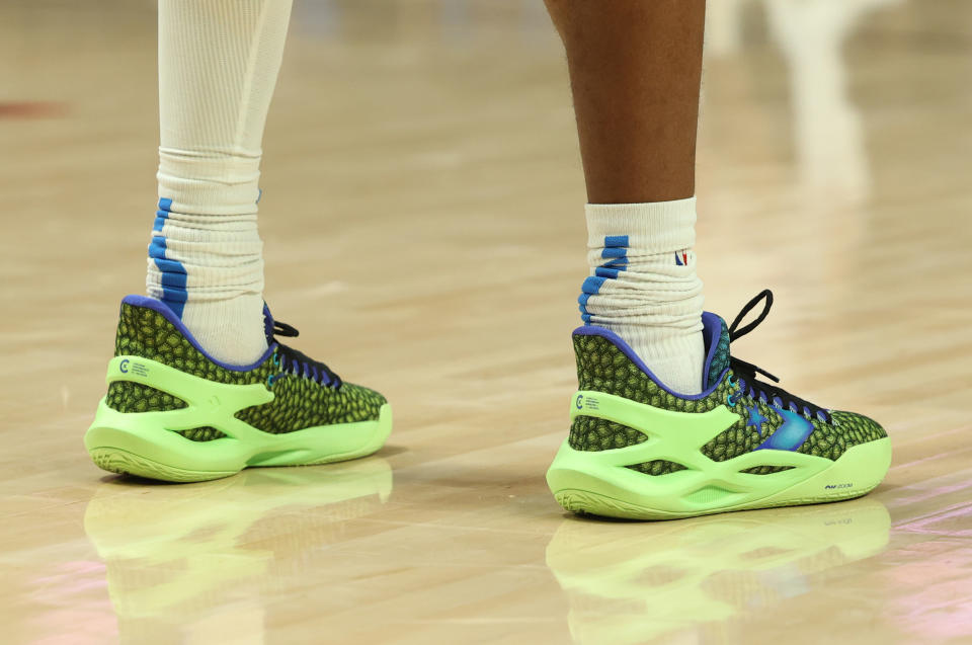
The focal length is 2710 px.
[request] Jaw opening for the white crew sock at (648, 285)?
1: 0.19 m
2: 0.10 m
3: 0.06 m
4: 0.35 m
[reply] 2
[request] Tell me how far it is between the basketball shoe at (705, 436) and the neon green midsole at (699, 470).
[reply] 0.03 m.
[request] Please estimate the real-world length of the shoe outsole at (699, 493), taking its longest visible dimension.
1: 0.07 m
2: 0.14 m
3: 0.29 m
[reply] 3
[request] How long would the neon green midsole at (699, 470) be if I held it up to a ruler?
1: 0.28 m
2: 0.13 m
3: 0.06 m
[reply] 1
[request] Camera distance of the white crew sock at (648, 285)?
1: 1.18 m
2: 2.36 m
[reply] 2
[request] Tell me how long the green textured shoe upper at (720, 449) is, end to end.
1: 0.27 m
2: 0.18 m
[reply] 1
